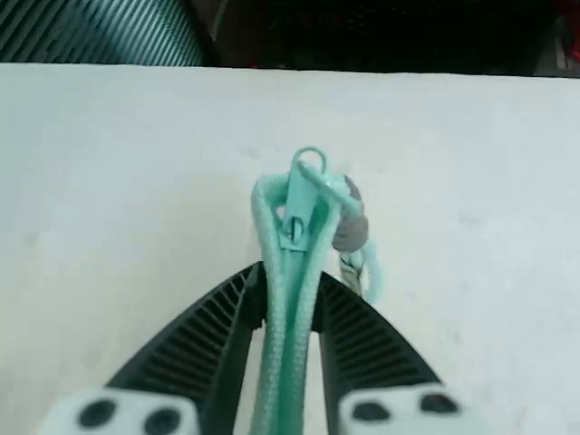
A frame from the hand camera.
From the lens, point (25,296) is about 34.9 centimetres away.
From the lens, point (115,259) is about 35.1 centimetres away.
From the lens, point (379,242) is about 31.6 centimetres away.
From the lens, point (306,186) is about 14.4 centimetres away.
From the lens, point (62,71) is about 46.5 centimetres away.
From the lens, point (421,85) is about 37.3 centimetres away.
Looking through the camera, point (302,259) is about 13.8 centimetres away.
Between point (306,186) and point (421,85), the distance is 27.6 centimetres.
